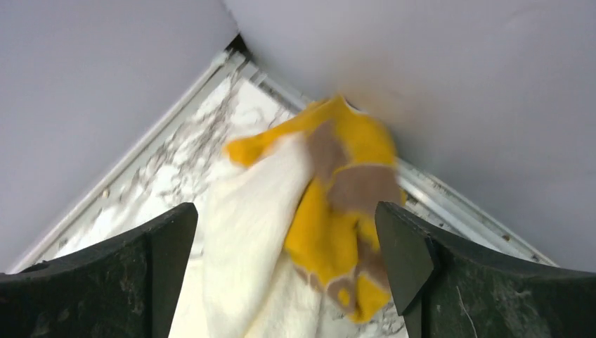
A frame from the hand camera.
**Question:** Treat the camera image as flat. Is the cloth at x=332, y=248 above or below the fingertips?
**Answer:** The cloth at x=332, y=248 appears below the fingertips in the camera image.

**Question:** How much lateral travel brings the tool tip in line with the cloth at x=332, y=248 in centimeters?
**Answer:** Around 3.7 centimeters to the right.

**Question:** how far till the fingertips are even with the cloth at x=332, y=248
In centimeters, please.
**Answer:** Approx. 4.5 centimeters.

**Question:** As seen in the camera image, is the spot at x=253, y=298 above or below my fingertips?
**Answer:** The spot at x=253, y=298 appears below the fingertips in the camera image.

